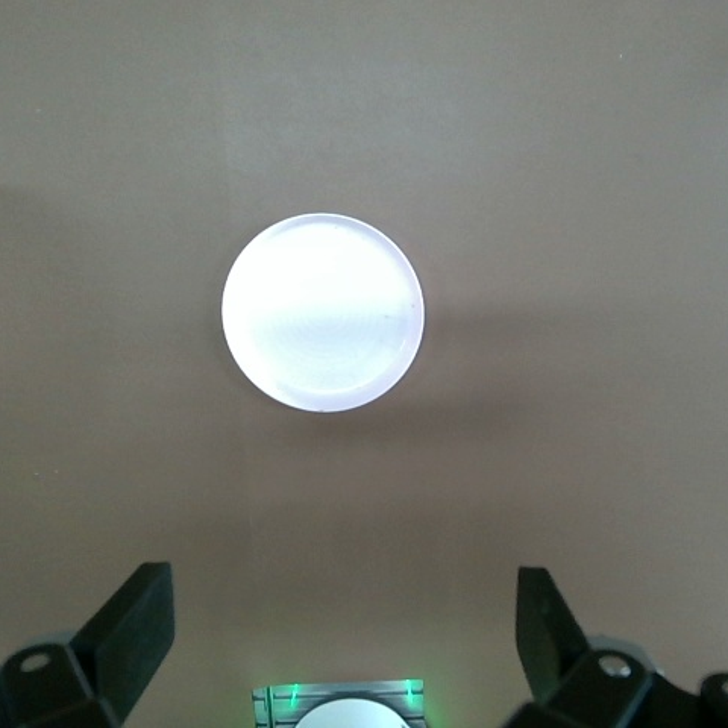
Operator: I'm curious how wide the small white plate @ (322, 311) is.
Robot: Just about 0.19 meters.
